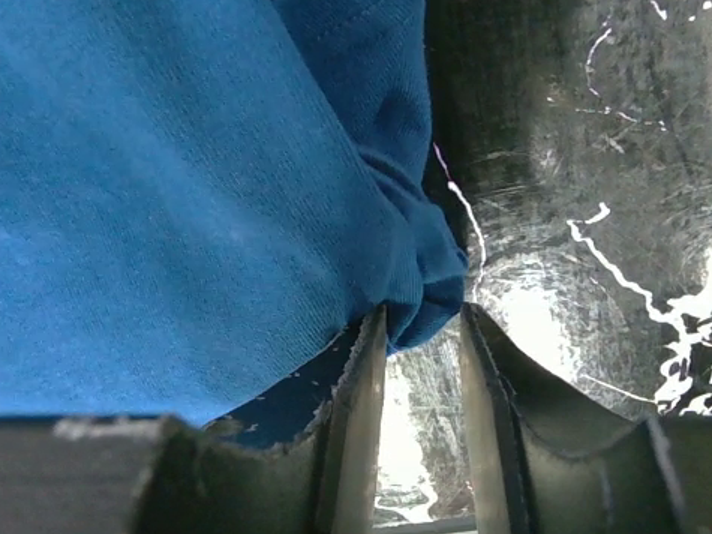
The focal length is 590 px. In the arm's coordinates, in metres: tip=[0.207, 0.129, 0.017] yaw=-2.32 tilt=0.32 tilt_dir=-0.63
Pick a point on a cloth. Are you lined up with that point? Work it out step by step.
Cloth: at (137, 143)
Going straight down, the gripper lands at: (420, 315)
Gap right in the picture ≈ -0.062 m
Gap up in the picture ≈ 0.046 m
Picture right, in the arm's axes = (cos(yaw), sin(yaw)) = (cos(-2.32), sin(-2.32)) = (-0.681, -0.732)
Picture up, in the arm's axes = (-sin(yaw), cos(yaw)) = (0.732, -0.681)
Move = gap right × picture right + gap up × picture up = -0.062 × (-0.681, -0.732) + 0.046 × (0.732, -0.681) = (0.076, 0.014) m
Target = tip + move = (0.207, 0.129) + (0.076, 0.014) = (0.283, 0.143) m
Length of the move = √(0.076² + 0.014²) = 0.077 m
Lined up (within 0.02 m)? 0.077 ≥ 0.02, so no
